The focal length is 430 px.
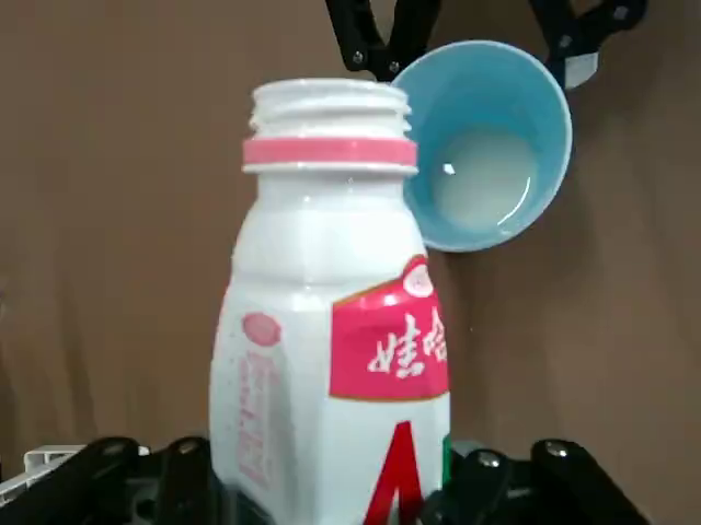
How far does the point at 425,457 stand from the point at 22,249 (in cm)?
42.9

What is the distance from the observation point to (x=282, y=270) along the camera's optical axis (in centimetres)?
8.8

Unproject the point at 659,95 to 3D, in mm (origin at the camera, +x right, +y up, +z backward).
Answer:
(149, 84, -204)

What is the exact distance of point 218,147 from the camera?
0.981ft

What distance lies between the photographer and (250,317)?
0.089 m

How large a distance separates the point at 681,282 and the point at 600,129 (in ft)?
0.277

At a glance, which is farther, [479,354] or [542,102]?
[479,354]

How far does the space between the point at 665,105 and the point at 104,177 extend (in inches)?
14.84

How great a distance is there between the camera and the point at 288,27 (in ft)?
0.910

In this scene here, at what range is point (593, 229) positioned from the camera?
215 mm

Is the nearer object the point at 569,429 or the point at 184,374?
the point at 569,429

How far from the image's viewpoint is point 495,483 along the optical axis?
9.7cm

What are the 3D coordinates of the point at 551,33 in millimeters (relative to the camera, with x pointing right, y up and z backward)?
(80, 95, -169)

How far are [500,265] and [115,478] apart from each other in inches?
7.76

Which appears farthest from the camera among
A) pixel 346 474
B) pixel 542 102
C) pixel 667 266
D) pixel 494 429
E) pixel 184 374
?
pixel 184 374

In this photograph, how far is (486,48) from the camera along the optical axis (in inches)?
6.09

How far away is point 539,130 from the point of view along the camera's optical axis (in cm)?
18.4

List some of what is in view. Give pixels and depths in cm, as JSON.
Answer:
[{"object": "bottle", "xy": [328, 329], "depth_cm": 8.3}, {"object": "cup", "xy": [486, 160], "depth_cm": 22.5}]
